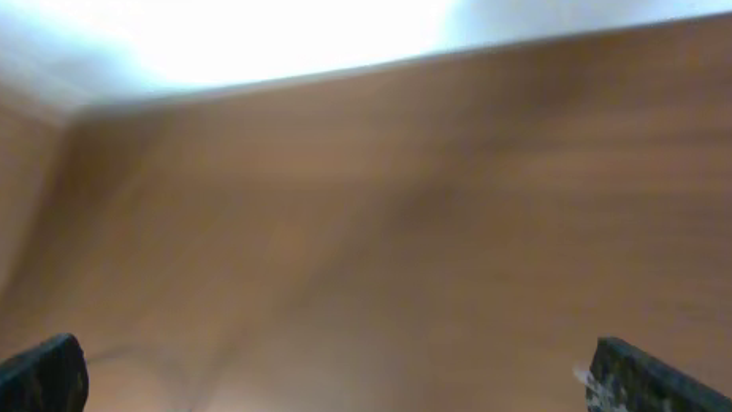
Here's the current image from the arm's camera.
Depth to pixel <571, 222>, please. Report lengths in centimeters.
roughly 42.0 centimeters
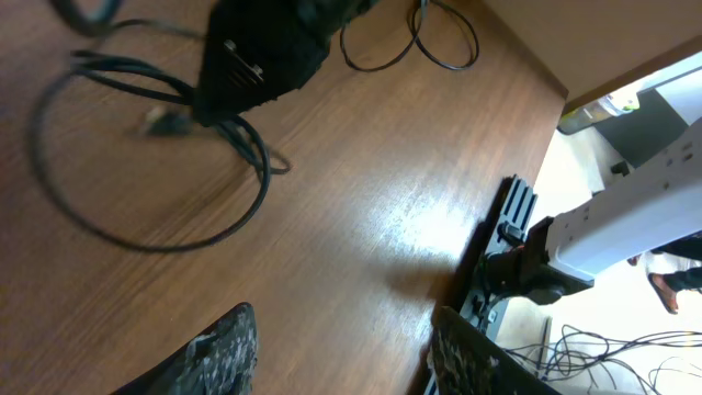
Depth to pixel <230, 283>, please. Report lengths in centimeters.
roughly 39.4 centimeters
